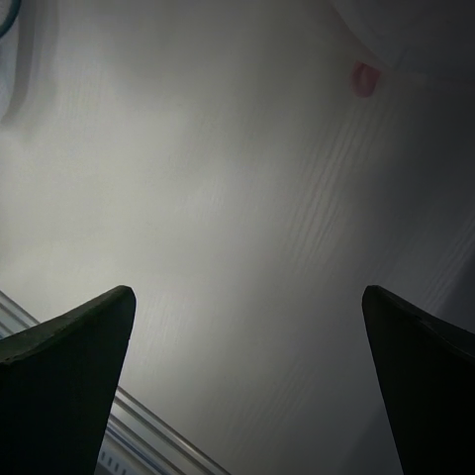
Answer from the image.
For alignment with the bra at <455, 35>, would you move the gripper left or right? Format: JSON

{"answer": "right"}

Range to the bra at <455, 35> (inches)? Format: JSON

{"answer_in": 6.3}

